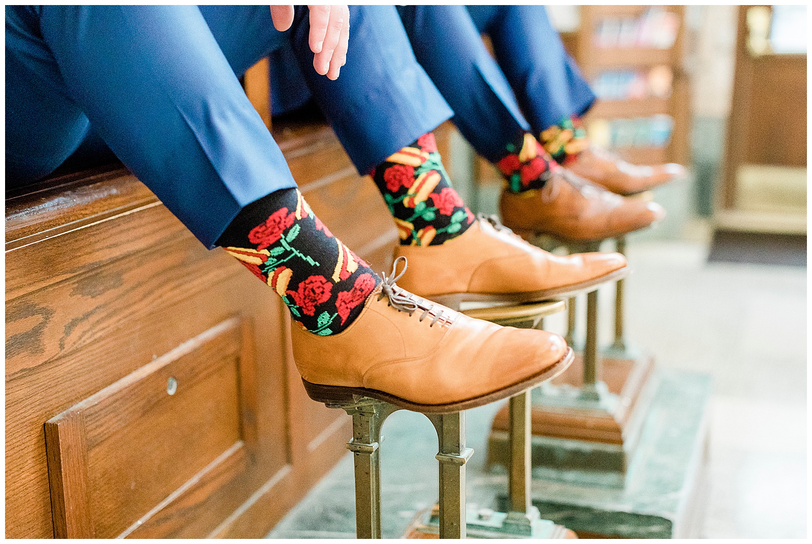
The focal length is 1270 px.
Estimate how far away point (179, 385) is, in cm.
150.8
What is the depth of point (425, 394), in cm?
126.0
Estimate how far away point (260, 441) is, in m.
1.709
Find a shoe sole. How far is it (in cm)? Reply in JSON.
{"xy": [450, 408], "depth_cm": 125.2}
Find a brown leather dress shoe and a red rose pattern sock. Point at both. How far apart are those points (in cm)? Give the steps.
Brown leather dress shoe: pixel (425, 357), depth ≈ 126.9 cm
Red rose pattern sock: pixel (301, 262), depth ≈ 123.3 cm
Offset in the image plane ≈ 15.3 cm
Depth offset = 126.9 - 123.3 = 3.6 cm
Total distance = √(offset in the image plane² + depth offset²) = √(15.3² + 3.6²) = 15.7 cm
